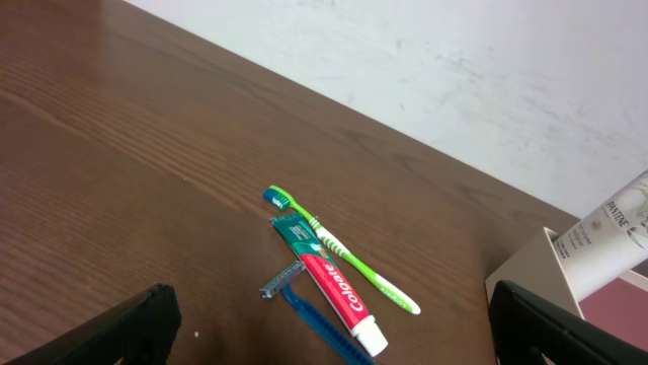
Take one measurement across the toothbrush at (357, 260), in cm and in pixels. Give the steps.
Real size ≈ 18.4 cm
Edges: (267, 188), (419, 310)
Apparent size = sqrt((419 - 267)^2 + (310 - 188)^2) = 195 px
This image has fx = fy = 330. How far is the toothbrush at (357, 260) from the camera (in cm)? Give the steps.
Distance = focal length * real size / apparent size = 330 * 18.4 / 195 = 31.1 cm
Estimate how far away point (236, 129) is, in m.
0.413
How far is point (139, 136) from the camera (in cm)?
33.7
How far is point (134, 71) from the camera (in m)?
0.427
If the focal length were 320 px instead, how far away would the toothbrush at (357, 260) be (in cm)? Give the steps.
Distance = focal length * real size / apparent size = 320 * 18.4 / 195 = 30.2 cm
